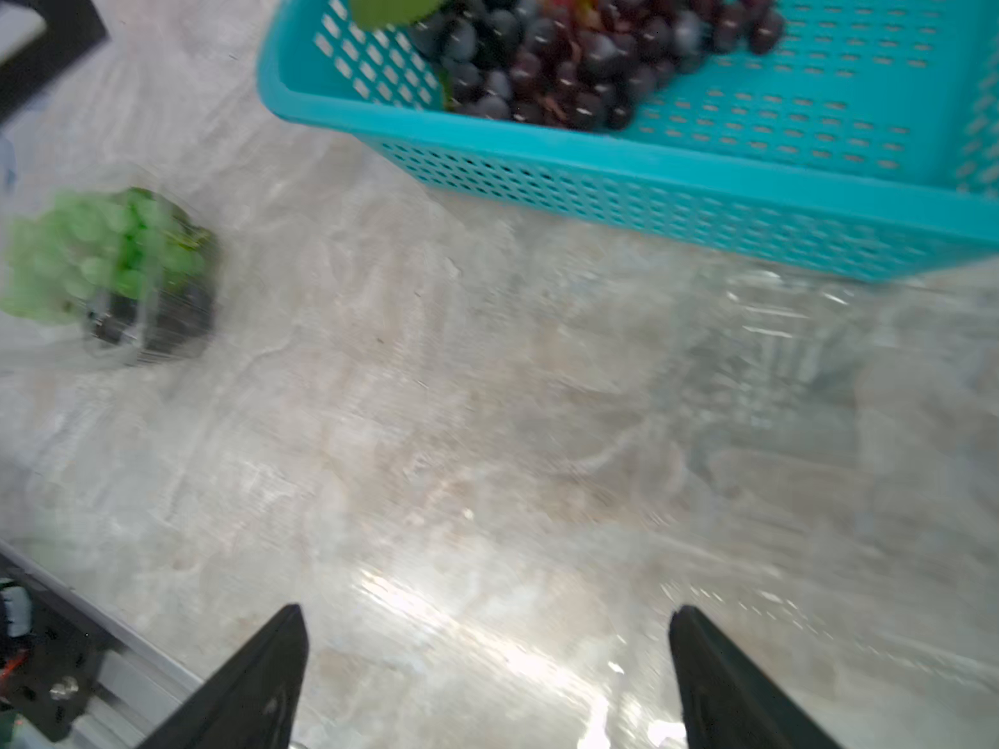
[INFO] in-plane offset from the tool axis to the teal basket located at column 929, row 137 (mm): right: 228, up: 95
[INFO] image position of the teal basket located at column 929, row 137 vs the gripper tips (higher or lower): higher
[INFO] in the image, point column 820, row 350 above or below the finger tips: above
